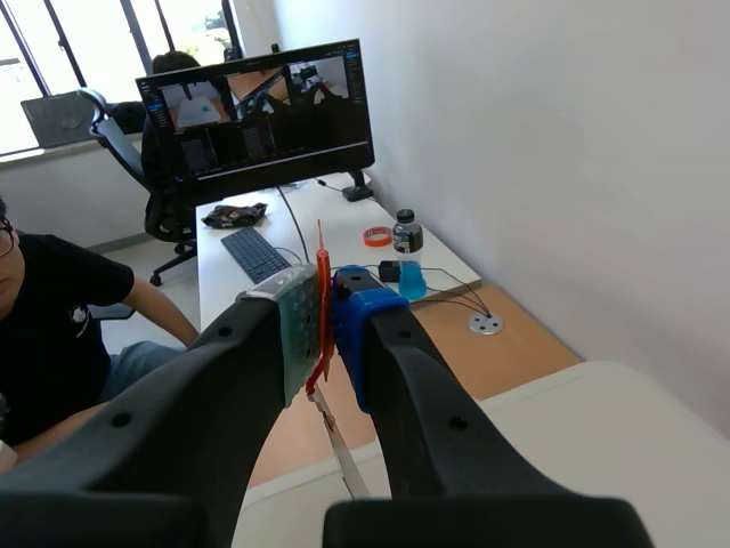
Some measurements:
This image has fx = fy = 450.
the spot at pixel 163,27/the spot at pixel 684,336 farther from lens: the spot at pixel 163,27
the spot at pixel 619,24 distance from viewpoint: 0.604 meters
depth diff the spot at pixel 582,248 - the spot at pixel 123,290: -0.272 meters
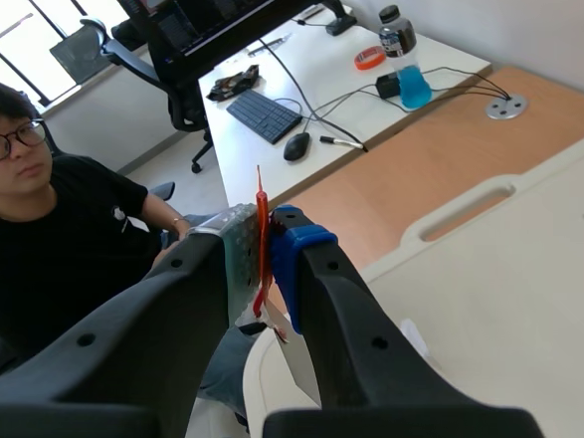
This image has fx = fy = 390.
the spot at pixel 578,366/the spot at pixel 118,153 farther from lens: the spot at pixel 118,153
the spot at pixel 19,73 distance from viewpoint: 2.919 meters
